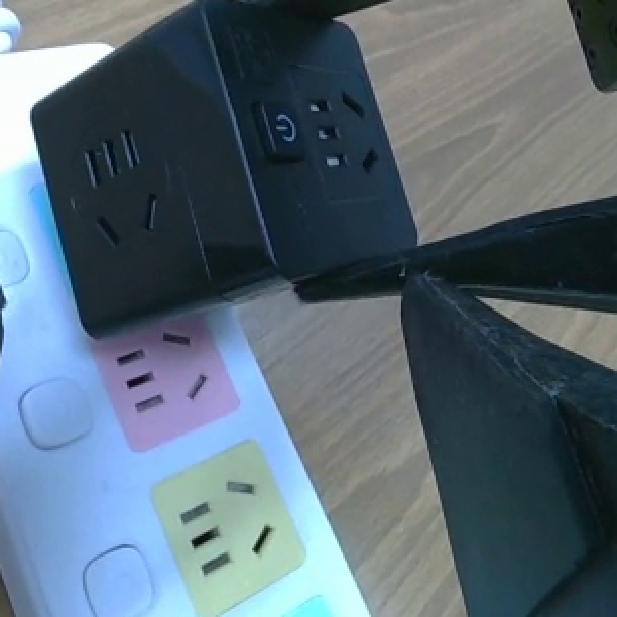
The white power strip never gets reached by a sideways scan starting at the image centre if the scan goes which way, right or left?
right
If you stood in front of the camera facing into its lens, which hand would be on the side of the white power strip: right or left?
right
